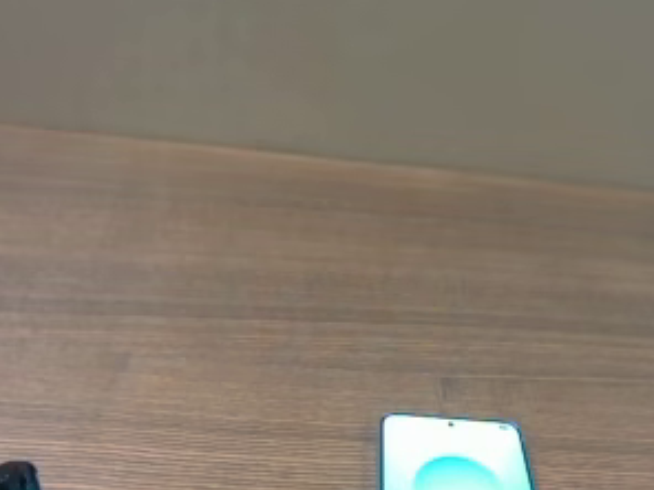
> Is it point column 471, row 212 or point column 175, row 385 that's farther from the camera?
Point column 471, row 212
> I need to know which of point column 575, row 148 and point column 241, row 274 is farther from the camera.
Point column 575, row 148
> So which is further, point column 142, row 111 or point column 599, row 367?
Point column 142, row 111
